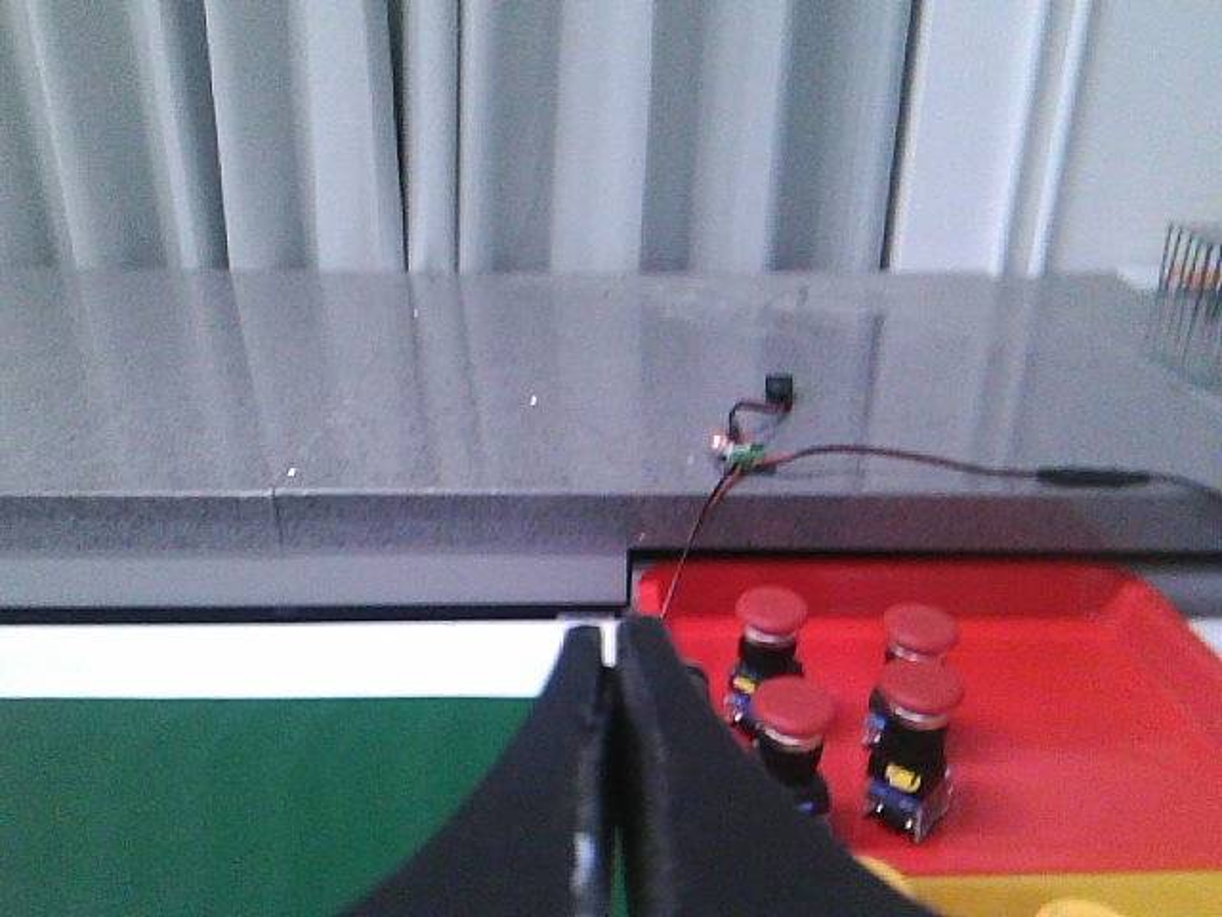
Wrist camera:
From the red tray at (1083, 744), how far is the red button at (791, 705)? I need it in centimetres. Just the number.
19.9
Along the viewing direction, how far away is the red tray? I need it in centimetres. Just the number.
51.0
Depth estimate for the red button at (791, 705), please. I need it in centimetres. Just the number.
42.3
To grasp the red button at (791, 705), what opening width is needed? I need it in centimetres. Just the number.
3.5
